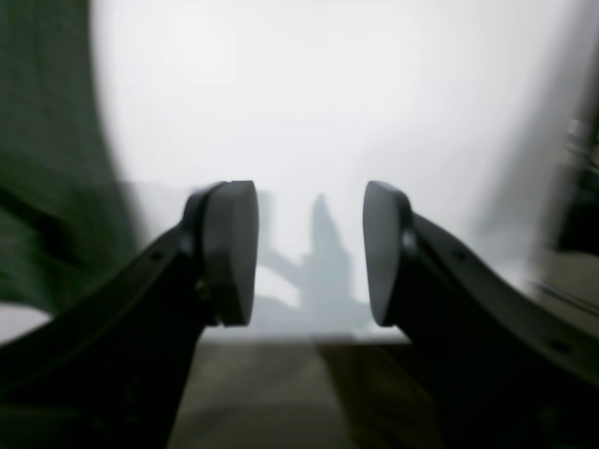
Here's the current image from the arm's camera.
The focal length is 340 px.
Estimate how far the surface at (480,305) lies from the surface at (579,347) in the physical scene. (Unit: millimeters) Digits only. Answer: 15
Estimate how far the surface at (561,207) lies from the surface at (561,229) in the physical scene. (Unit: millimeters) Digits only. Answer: 17
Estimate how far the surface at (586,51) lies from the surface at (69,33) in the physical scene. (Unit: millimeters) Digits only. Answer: 258
